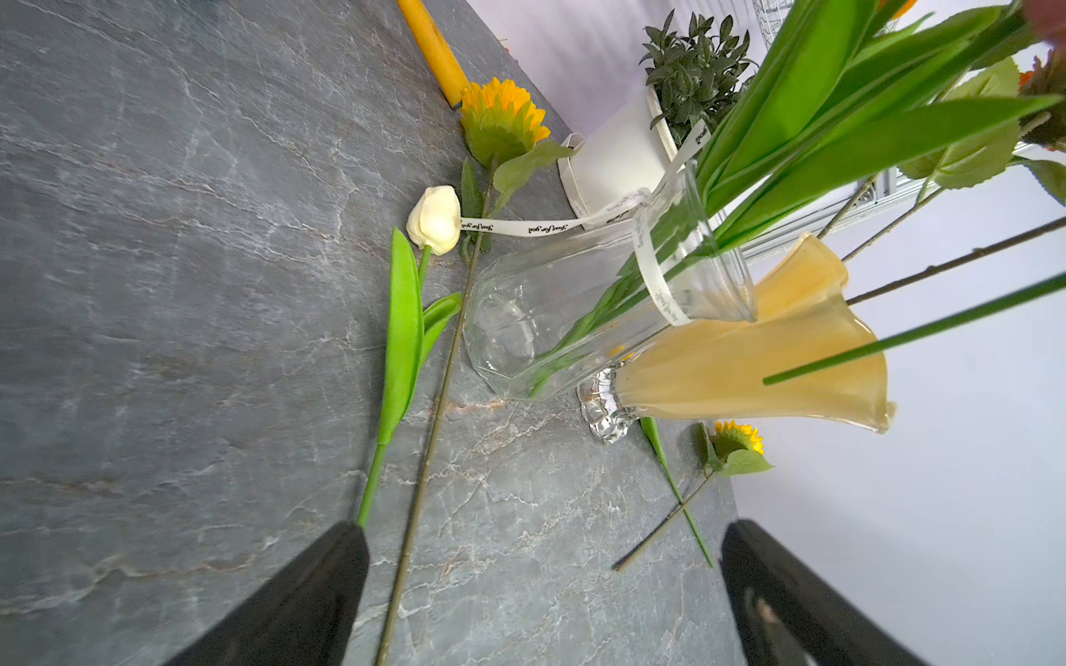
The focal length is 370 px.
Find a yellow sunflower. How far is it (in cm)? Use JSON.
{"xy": [501, 114], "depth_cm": 32.2}
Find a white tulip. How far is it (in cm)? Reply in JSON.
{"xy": [435, 220], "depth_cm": 25.2}
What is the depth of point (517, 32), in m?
0.500
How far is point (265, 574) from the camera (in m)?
0.155
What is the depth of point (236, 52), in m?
0.211
